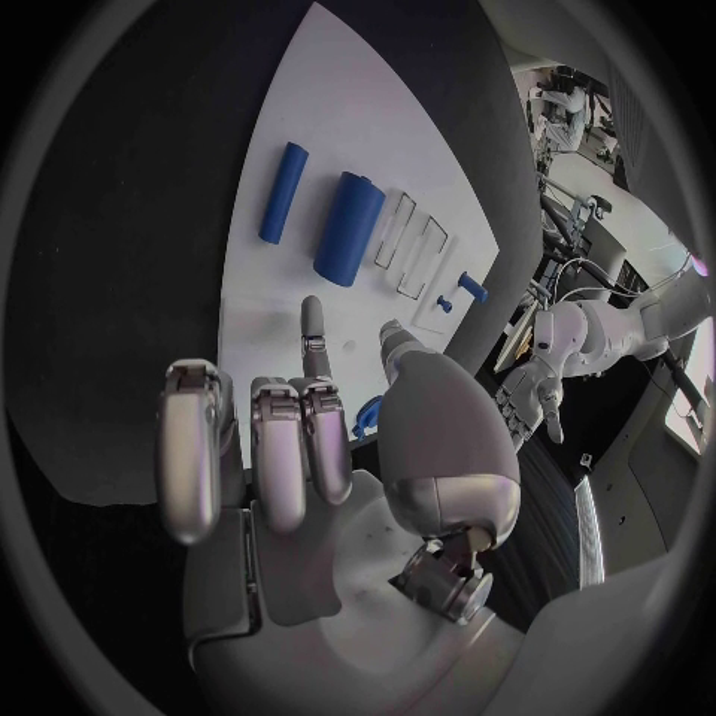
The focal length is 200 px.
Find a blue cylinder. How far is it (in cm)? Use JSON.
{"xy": [357, 208], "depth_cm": 11.2}
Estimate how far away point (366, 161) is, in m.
0.122
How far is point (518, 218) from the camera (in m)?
0.282
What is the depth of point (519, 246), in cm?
34.9
